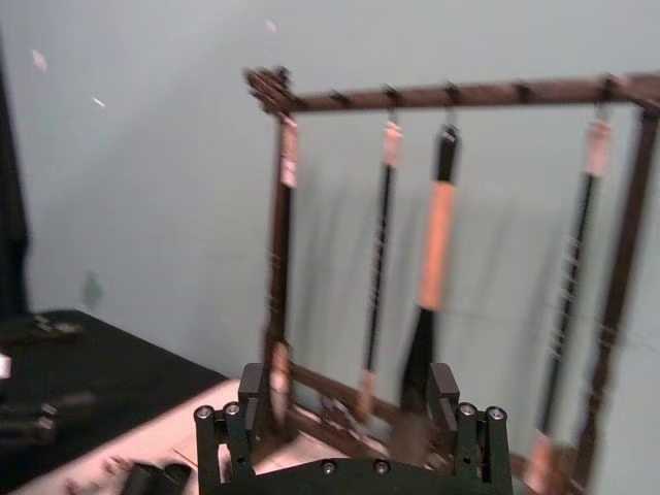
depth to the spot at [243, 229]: 0.56 m
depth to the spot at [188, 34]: 0.58 m
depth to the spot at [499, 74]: 0.37 m
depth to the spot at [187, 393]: 0.52 m
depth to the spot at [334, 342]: 0.50 m
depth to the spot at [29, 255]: 0.88 m
